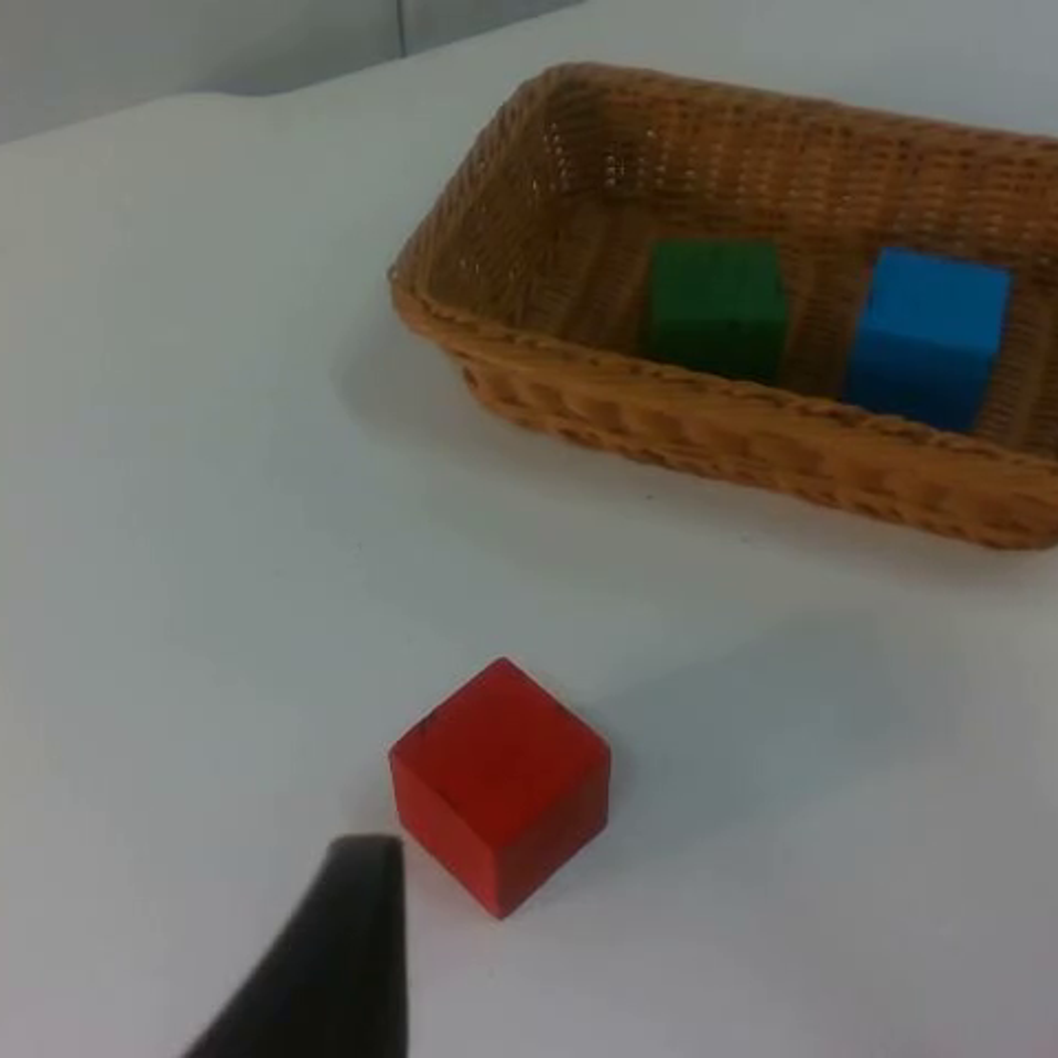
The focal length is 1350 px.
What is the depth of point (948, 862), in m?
0.427
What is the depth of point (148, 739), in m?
0.474
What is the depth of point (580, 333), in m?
0.583
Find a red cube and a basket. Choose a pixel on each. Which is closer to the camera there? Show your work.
Red cube: at (501, 783), depth ~ 39.8 cm
Basket: at (719, 430), depth ~ 49.9 cm
Depths: 39.8 < 49.9
Answer: red cube
